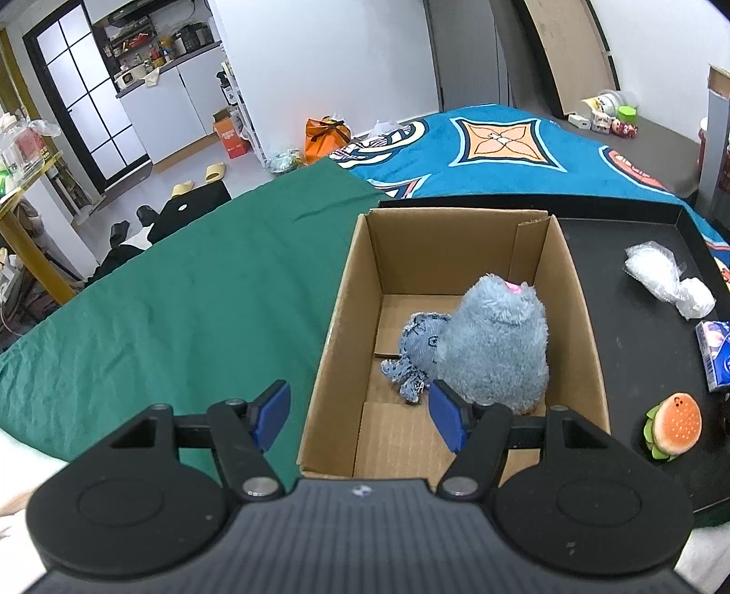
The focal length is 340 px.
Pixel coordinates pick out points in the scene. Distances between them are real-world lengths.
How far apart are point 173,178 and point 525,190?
2.18m

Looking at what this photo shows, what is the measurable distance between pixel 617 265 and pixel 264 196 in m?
0.49

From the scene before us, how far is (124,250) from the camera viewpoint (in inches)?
39.25

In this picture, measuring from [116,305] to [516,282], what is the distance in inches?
21.02

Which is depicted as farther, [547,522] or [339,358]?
[339,358]

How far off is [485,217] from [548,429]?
18.3 cm

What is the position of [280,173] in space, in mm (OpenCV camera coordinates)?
(-320, -476, 1221)

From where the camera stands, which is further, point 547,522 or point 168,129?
point 168,129

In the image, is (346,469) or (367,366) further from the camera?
(367,366)

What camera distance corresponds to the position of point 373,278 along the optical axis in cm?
27.3

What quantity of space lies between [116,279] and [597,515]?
0.63 metres

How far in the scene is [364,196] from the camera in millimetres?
445

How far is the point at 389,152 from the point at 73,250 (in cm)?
155.6

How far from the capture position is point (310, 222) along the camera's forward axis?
0.44 m

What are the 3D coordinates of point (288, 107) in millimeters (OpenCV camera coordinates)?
(-322, -812, 1273)

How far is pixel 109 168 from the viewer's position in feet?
7.08

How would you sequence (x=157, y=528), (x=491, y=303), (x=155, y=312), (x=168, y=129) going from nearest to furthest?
(x=157, y=528) < (x=491, y=303) < (x=155, y=312) < (x=168, y=129)

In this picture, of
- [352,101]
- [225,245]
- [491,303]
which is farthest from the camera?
[352,101]

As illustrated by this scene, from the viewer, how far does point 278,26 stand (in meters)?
1.00

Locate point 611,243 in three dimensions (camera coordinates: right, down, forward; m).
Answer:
(0.265, -0.060, 0.295)

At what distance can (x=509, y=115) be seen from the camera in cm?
53.4

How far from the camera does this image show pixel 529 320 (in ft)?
0.58

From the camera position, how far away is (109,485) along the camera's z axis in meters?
0.05
